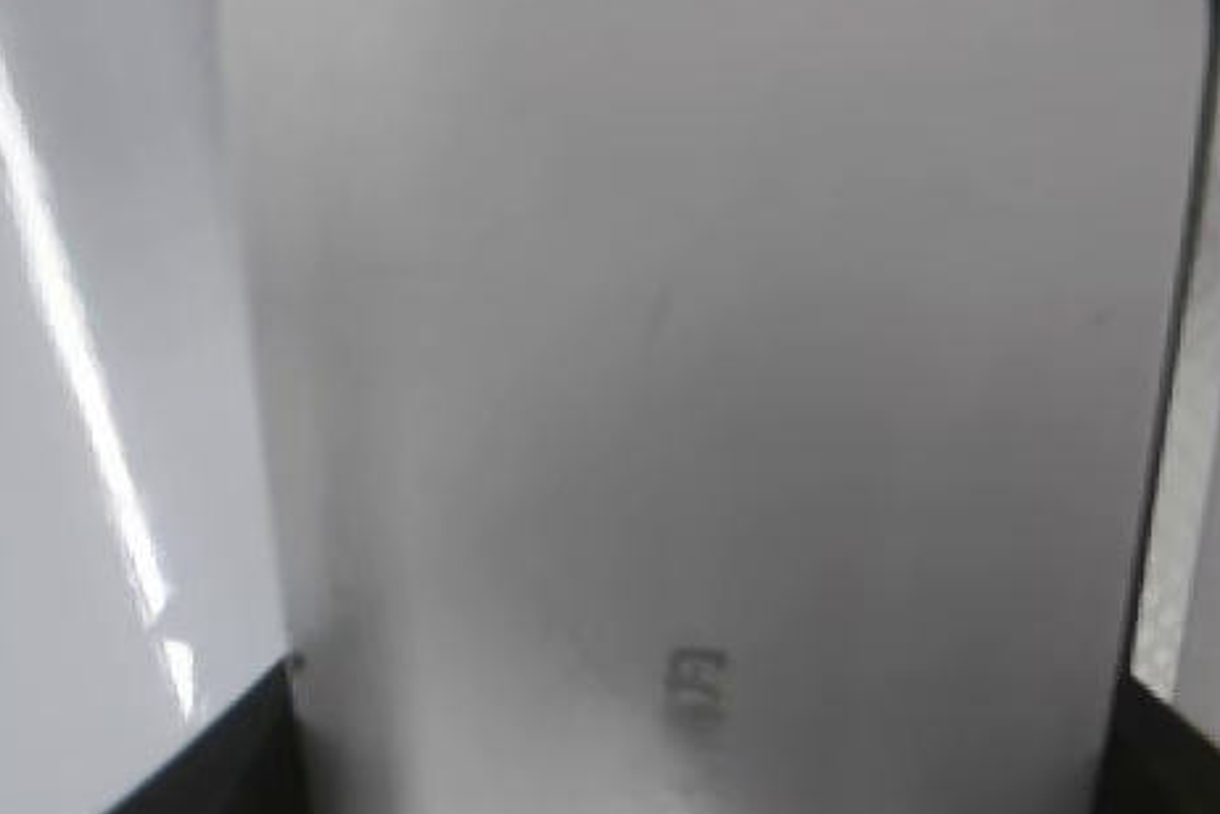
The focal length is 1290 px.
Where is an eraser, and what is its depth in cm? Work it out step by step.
Location: (695, 498)
Endpoints: (318, 494), (1142, 494)
Span in the image = 1142 - 318 = 824 px
Physical span ≈ 6.1 cm
Distance = focal length * physical span / span in the image = 1290 * 6.1 / 824 = 9.5 cm
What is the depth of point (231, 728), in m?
0.098
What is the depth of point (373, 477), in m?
0.097
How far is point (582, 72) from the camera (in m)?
0.085
